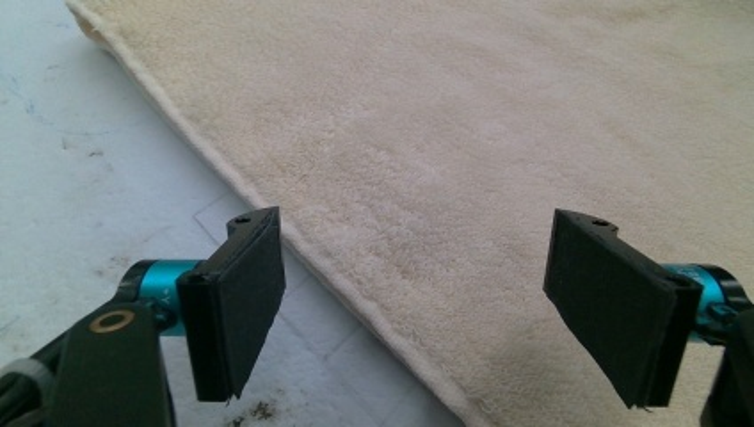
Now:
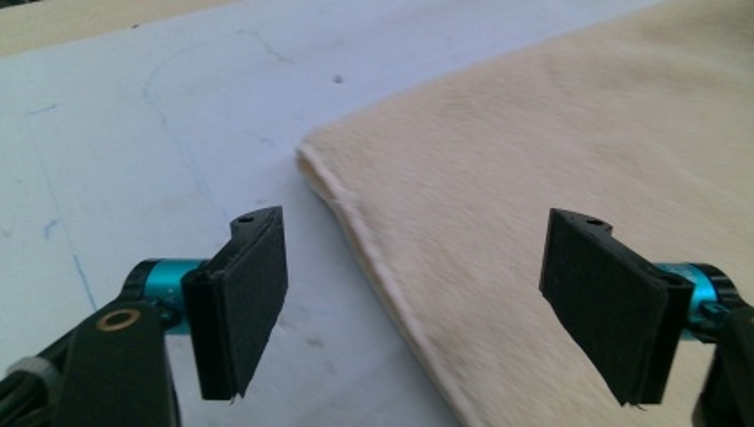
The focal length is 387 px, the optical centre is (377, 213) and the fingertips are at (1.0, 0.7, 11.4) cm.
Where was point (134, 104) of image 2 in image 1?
out of view
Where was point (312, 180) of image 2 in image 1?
[107, 50]
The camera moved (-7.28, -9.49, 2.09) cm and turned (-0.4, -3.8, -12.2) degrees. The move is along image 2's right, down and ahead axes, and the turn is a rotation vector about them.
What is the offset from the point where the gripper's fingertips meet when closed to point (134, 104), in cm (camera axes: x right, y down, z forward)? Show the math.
Match in image 1: out of view, so can't triangulate
Depth ≈ 19.2 cm
Right of the camera ≈ -12.2 cm
Down from the camera ≈ -5.5 cm
Offset = (right, down, depth) - fingertips = (-12.2, -5.5, 19.2) - (1.0, 0.7, 11.4) = (-13.2, -6.2, 7.8) cm
Between the fingers? no
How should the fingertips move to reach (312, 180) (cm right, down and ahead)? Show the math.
Match in image 1: (107, 50)
Lens distortion: small
Corrected for the turn = (107, 50) rotated by (0.4, 3.8, 12.2) degrees = (181, 4)
Shift in y = 4 - 180 = -176 px
Pixels from centre = 4 - 213 = -209 px
Depth = (focal length · move down - pixels from centre · move ahead) / shift = (387 · (-9.49) - (-209) · 2.09) / (-176) = (-3672.63 - (-436.81)) / (-176) = -3235.82 / (-176) = 18.4 cm
Right of the camera = (x - centre x) · depth / focal length = (312 - 377) · 18.4 / 387 = -3.1 cm
Down from the camera = (y - centre y) · depth / focal length = (180 - 213) · 18.4 / 387 = -1.6 cm
Offset = (right, down, depth) - fingertips = (-3.1, -1.6, 18.4) - (1.0, 0.7, 11.4) = (-4.1, -2.3, 7.0) cm
Between the fingers? no
